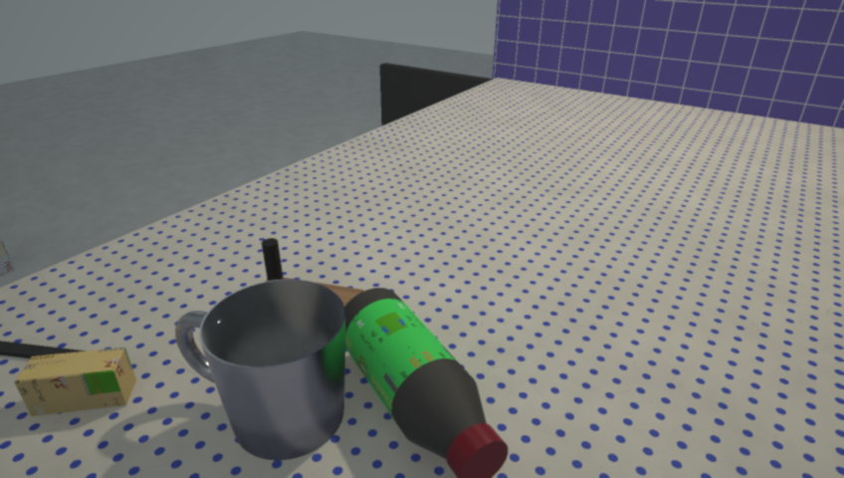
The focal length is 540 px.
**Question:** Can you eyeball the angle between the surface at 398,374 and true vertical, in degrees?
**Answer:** 47

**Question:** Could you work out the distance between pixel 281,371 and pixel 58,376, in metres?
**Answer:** 0.156

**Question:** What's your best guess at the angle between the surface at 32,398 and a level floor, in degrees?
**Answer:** 90

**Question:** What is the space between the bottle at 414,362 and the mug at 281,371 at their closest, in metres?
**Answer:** 0.010

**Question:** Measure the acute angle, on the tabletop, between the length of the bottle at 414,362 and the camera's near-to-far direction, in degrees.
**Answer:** 30

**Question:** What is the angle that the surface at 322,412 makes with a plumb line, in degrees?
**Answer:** 5

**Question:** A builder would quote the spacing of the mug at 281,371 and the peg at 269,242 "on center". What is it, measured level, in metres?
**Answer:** 0.114

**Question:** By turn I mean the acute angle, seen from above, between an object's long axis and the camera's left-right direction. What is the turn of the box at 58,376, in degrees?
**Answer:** 10

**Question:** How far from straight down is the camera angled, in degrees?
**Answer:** 61

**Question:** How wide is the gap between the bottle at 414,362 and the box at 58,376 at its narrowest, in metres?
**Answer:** 0.133

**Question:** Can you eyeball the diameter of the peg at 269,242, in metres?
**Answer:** 0.012

